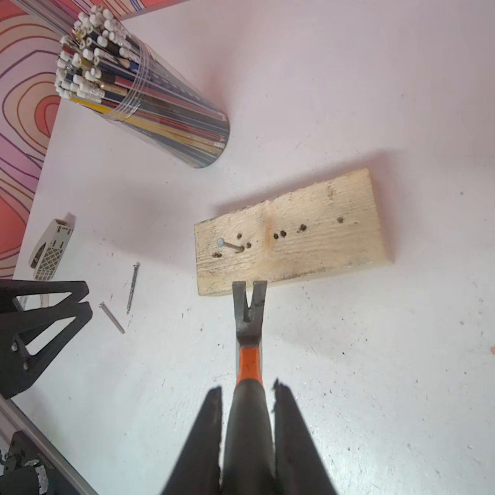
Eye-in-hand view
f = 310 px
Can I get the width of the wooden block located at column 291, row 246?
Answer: A gripper closing on the wooden block located at column 291, row 246 needs an opening of about 3.1 inches.
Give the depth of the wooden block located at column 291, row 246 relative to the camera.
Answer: Judging by eye, the wooden block located at column 291, row 246 is 12.0 inches from the camera.
